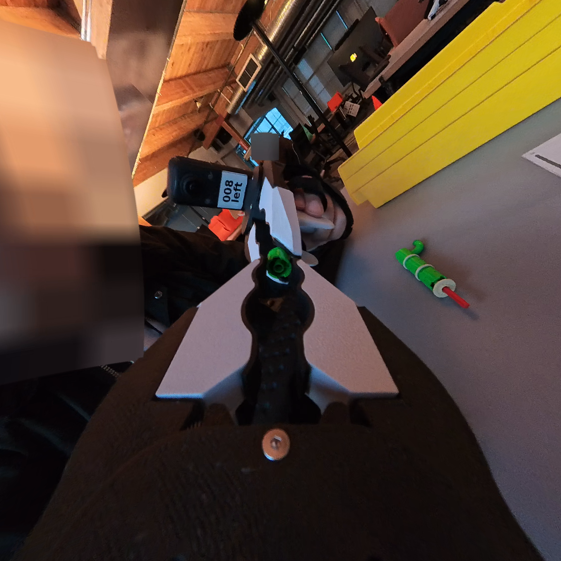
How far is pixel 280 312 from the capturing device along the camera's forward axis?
0.374 metres

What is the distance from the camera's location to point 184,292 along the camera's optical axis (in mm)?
395

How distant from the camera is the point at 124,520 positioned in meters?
0.041

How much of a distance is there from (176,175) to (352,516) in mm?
259

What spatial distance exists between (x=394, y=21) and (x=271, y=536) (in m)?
3.032

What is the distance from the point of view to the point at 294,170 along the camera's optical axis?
0.751ft

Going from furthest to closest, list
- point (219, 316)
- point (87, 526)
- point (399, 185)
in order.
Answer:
point (399, 185) > point (219, 316) > point (87, 526)

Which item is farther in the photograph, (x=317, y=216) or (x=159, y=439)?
(x=317, y=216)

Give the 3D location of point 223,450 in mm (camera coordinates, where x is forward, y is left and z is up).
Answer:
(49, 12, -35)

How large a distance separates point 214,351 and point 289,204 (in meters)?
0.123

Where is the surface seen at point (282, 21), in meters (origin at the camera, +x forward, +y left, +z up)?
(4.695, -0.047, 5.188)

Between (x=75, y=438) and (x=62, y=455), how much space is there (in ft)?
0.051

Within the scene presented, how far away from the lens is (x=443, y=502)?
4.2 cm

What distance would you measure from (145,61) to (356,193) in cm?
411.1

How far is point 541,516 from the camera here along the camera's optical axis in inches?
3.99

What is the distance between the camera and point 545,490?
0.105 metres

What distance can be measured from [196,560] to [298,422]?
8.38 inches

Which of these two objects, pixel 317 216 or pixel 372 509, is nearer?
pixel 372 509

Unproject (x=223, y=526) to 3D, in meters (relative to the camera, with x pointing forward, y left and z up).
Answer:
(0.040, 0.010, -0.042)

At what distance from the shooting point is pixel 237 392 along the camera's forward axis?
0.232ft

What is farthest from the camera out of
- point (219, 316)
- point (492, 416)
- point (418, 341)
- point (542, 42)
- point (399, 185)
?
point (399, 185)

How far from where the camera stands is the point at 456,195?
284 mm

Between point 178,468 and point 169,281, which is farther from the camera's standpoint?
point 169,281
